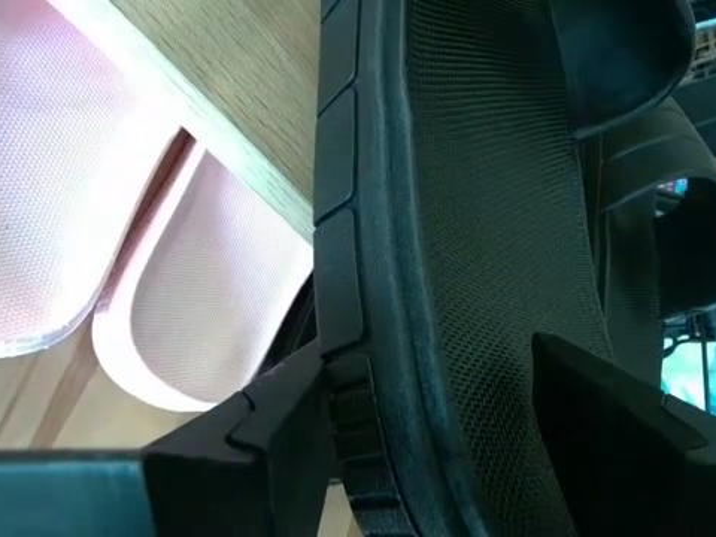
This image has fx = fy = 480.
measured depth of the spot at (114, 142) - 208 mm.
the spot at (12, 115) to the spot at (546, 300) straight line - 196 mm.
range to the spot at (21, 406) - 194 mm.
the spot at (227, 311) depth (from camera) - 235 mm.
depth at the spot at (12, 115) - 186 mm.
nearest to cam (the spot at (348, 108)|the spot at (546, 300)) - The spot at (348, 108).
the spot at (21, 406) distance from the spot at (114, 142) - 109 mm.
